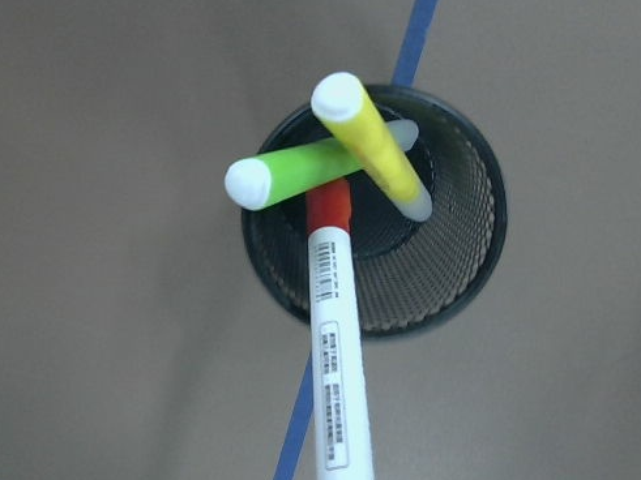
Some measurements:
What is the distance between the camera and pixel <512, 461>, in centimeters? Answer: The depth is 33.9 cm.
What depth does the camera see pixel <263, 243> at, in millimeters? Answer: Looks like 217 mm.
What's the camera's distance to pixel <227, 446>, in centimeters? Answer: It's about 33.2 cm away.
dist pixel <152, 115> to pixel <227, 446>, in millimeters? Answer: Looks like 180 mm.
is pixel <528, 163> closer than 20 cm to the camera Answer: nope
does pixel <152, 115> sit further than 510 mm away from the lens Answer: nope
